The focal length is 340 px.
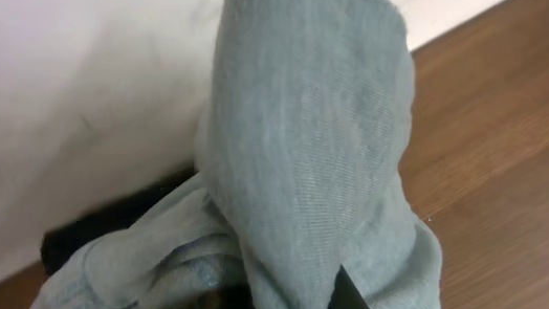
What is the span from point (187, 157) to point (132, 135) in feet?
0.221

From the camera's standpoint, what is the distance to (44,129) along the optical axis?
0.722 ft

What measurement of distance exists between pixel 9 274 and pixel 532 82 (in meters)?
0.545

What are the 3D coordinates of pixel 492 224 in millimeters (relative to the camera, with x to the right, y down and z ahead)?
(186, 60, 279)

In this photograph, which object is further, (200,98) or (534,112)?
(534,112)

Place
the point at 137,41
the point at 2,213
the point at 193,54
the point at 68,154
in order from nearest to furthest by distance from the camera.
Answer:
the point at 137,41 → the point at 193,54 → the point at 68,154 → the point at 2,213

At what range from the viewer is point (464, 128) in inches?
12.27

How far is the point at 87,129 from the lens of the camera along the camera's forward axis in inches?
9.31

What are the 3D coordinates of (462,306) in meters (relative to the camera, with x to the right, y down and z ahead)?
(0.150, 0.121, 0.265)

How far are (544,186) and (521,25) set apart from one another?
17.5 centimetres

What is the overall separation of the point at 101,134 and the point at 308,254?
0.742ft

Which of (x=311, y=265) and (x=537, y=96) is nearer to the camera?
(x=311, y=265)

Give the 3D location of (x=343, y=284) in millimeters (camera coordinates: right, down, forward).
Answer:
(14, 26, 69)

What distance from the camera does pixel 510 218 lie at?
0.277 meters

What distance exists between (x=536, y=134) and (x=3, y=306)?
527 mm

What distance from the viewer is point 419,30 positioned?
12.77 inches

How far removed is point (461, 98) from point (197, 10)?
262 mm

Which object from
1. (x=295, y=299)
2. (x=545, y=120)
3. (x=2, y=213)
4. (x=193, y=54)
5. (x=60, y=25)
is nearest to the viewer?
(x=295, y=299)

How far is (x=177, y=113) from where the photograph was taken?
265 mm

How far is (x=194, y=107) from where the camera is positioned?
0.268 metres

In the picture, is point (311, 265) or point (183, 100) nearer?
point (311, 265)

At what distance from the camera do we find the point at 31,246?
1.077ft

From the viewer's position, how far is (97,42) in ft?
0.613
